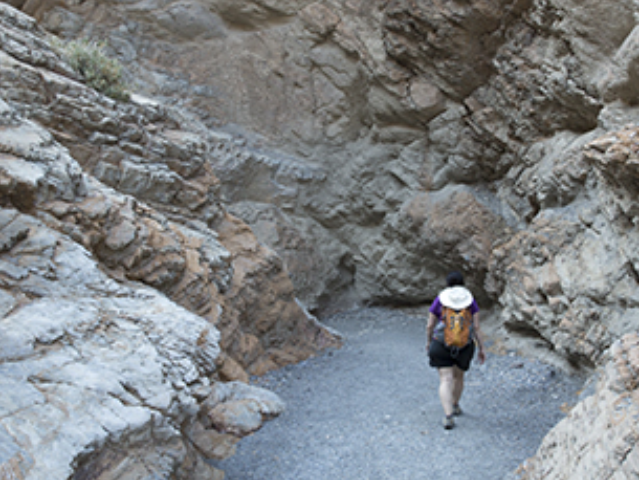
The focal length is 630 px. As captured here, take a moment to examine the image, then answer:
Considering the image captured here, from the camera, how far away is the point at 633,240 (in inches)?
331

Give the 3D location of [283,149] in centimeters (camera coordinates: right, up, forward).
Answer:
(-89, 235, 1647)

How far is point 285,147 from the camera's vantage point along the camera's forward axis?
16516 millimetres

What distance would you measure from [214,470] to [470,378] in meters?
4.69

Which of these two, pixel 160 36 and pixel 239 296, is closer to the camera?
pixel 239 296

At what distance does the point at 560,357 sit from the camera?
10062 mm

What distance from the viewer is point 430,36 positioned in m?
14.7

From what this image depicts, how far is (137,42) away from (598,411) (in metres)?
15.1

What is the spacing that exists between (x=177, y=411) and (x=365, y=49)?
1253 centimetres

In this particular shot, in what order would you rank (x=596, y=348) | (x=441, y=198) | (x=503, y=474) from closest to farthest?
(x=503, y=474), (x=596, y=348), (x=441, y=198)

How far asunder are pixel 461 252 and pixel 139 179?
7516 mm

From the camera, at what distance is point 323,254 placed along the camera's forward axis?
16.1 meters

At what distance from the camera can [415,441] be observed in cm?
695

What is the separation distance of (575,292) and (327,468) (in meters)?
5.36

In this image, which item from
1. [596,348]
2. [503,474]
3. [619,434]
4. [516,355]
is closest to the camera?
[619,434]

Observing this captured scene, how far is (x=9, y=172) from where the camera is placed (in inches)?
260

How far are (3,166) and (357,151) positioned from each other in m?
11.0

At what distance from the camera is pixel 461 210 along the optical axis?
14.5 metres

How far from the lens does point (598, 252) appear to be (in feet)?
31.6

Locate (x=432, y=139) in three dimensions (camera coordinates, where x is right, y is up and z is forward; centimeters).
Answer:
(289, 254, 1569)

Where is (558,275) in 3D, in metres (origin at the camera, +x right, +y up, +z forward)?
(4.03, -0.60, 10.27)

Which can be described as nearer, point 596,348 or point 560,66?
point 596,348

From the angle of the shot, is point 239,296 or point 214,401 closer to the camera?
point 214,401
